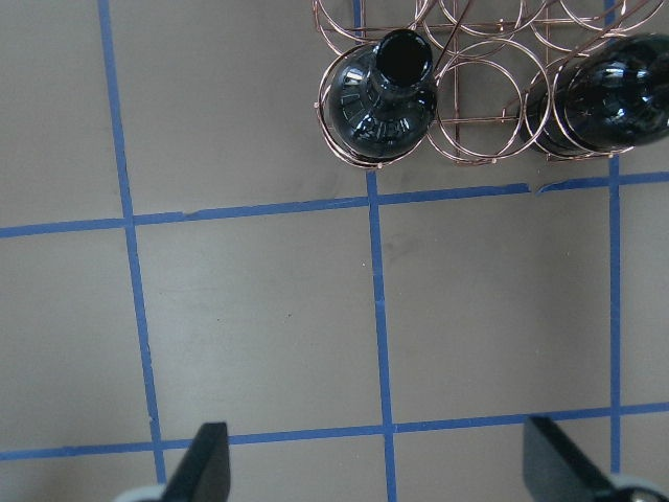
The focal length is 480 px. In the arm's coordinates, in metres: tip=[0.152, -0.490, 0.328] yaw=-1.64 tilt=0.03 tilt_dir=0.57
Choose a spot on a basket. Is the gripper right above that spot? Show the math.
Basket: pixel (471, 106)
Where the gripper would land: (356, 286)
Offset right in the picture ≈ 0.114 m
Offset up in the picture ≈ 0.175 m
Picture right, in the arm's axes = (cos(yaw), sin(yaw)) = (cos(-1.64), sin(-1.64)) = (-0.069, -0.998)
Picture up, in the arm's axes = (-sin(yaw), cos(yaw)) = (0.998, -0.069)
Move = offset right × picture right + offset up × picture up = 0.114 × (-0.069, -0.998) + 0.175 × (0.998, -0.069) = (0.167, -0.126) m
Target = tip + move = (0.152, -0.490) + (0.167, -0.126) = (0.319, -0.616) m
Distance to move = √(0.167² + (-0.126)²) = 0.209 m
Lined up (within 0.02 m)? 0.209 ≥ 0.02, so no
